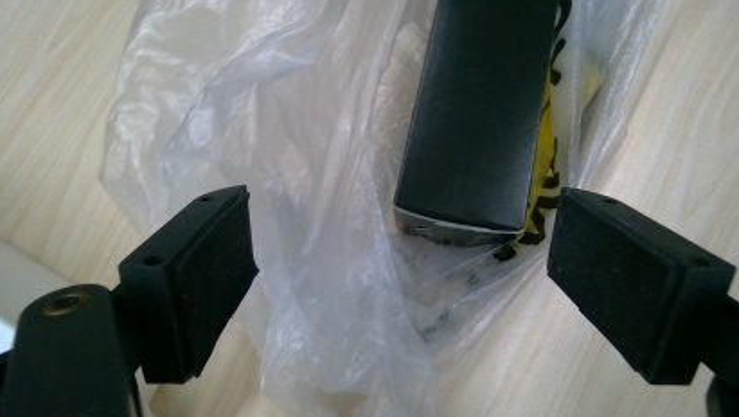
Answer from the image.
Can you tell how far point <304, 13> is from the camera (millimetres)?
230 millimetres
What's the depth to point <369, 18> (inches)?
8.8 inches
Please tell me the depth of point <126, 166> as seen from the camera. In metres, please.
0.221 metres
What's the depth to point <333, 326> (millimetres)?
192 millimetres
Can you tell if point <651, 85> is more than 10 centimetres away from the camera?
Yep
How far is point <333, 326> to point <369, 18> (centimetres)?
17.1 centimetres
